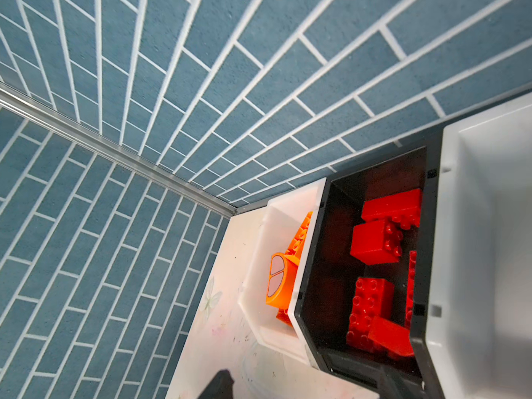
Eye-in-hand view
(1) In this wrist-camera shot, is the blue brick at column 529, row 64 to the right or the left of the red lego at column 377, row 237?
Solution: right
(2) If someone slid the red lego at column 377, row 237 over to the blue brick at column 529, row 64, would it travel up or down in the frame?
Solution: up
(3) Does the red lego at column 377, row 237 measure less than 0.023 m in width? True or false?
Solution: false
